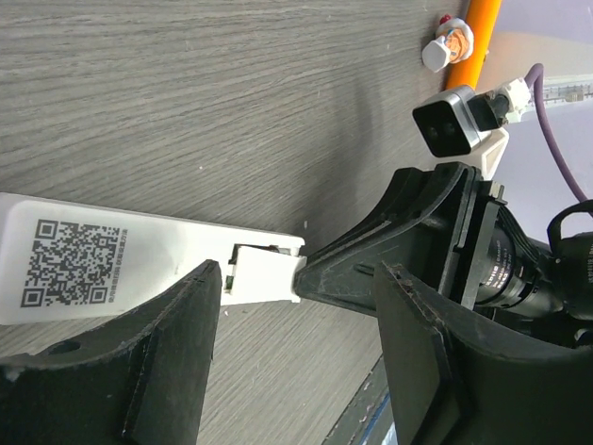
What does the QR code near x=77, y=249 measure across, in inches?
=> 1.1 inches
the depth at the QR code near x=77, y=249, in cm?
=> 12.6 centimetres
